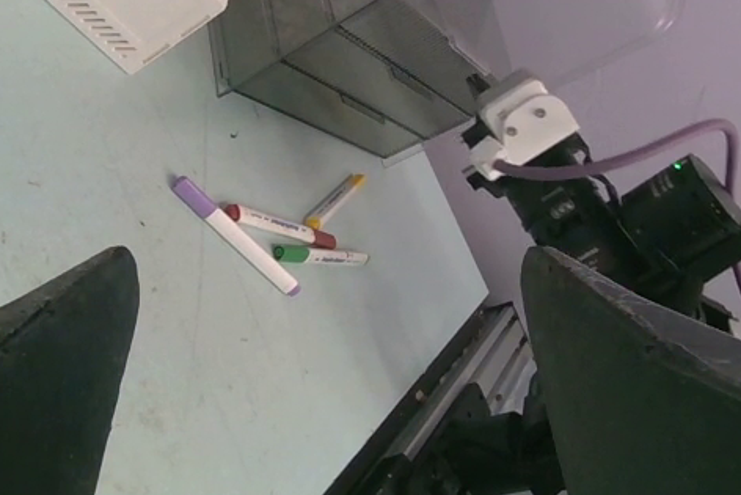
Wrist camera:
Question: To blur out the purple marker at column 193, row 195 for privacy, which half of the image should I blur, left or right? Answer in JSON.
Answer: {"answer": "left"}

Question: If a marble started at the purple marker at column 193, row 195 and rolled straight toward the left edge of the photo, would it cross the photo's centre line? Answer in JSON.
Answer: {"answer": "no"}

